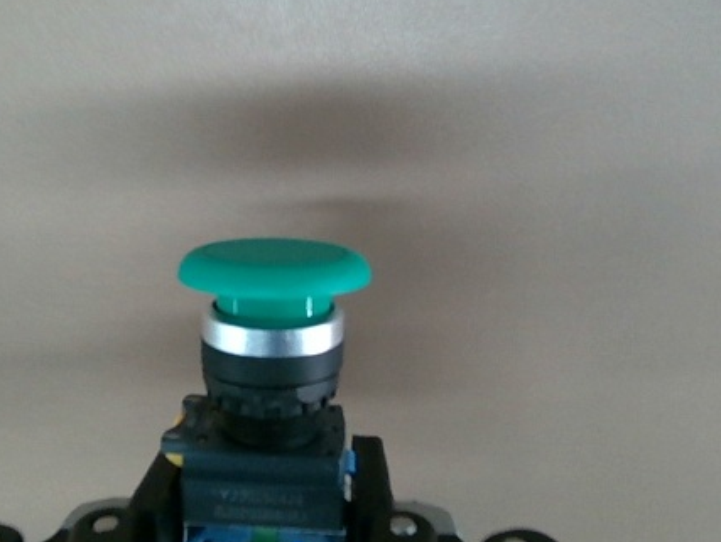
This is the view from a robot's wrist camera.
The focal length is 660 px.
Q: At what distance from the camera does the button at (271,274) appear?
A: Around 13.2 cm.
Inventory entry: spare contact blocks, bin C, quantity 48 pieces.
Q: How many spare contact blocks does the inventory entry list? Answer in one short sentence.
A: The entry lists 48 pieces.
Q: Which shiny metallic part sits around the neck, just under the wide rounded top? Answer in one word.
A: Ring
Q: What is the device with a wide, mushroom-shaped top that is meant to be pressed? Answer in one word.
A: Button
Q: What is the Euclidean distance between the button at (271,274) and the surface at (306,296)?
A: About 0.8 cm apart.
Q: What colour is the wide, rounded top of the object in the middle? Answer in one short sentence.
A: The rounded top is green.
